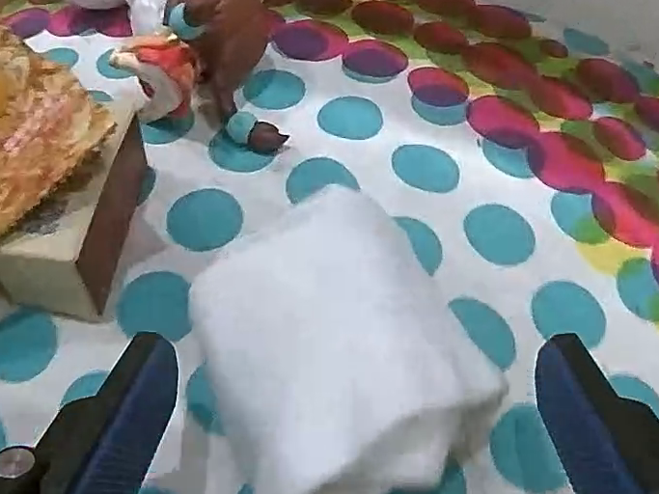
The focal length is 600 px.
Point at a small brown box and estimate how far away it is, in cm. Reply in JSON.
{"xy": [54, 260], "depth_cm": 13.5}
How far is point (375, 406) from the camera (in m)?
0.097
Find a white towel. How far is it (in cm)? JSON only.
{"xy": [343, 373], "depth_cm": 10.1}
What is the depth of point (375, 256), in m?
0.117
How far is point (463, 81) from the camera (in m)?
0.242
